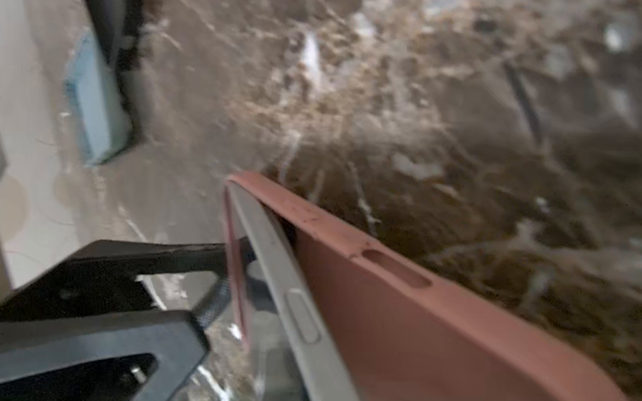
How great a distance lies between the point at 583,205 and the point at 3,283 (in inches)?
8.53

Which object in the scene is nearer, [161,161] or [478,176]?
[478,176]

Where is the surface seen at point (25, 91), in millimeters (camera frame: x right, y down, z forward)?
(-386, -136, 634)

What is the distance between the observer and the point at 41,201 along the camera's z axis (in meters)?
0.67

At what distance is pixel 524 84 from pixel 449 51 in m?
0.02

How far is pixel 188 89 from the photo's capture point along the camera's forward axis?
0.707 feet

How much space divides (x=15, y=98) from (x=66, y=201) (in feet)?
0.47

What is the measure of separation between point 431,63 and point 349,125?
0.108 ft

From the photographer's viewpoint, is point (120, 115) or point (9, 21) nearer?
point (120, 115)

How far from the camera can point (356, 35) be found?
0.12 meters

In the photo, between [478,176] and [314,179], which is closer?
[478,176]

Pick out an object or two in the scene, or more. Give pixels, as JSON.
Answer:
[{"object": "phone case", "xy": [479, 386]}]

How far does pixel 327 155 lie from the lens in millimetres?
138

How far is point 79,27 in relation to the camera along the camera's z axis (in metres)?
0.37

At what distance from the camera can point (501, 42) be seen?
0.08 m

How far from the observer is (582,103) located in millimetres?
74

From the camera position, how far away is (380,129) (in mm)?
117

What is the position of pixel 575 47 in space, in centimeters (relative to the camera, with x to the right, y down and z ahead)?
(4.3, -2.4, 7.4)
